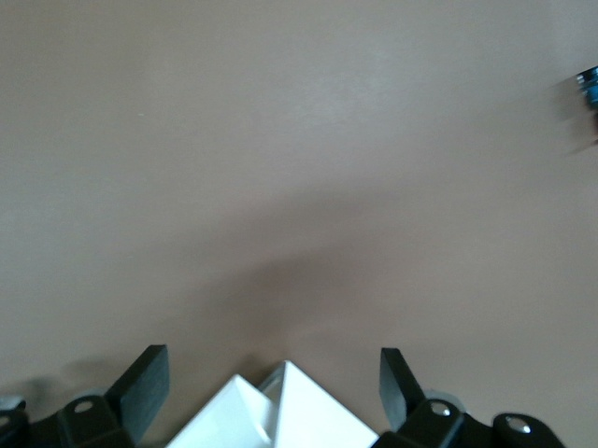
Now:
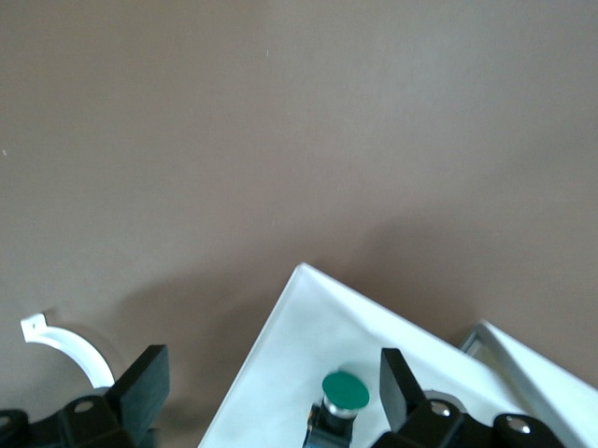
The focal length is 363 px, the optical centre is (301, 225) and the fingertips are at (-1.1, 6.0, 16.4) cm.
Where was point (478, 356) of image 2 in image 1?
[273, 388]
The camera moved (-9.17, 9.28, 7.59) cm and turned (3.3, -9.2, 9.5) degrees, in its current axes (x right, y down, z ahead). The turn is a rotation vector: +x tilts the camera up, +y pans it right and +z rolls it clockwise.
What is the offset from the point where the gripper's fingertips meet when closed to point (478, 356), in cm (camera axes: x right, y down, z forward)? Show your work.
Same point in image 1: (273, 388)
Lens distortion: small
With the camera's turn undone = (273, 388) rotated by (-3.3, 9.2, -9.5) degrees = (361, 413)
Disparity in x = 361 - 478 = -117 px
Pixels from centre = 361 - 301 = 60 px
Depth = (focal length * move right - pixels from centre * move ahead) / disparity = (363 * (-9.17) - 60 * 7.59) / (-117) = (-3328.71 - 455.4) / (-117) = -3784.11 / (-117) = 32.3 cm
Right of the camera ≈ 16.0 cm
Down from the camera ≈ 11.8 cm
From the fingertips = (right, down, depth) - fingertips = (16.0, 11.8, 32.3) - (-1.1, 6.0, 16.4) = (17.1, 5.8, 15.9) cm
If I closed now, would that point be between the fingertips? no
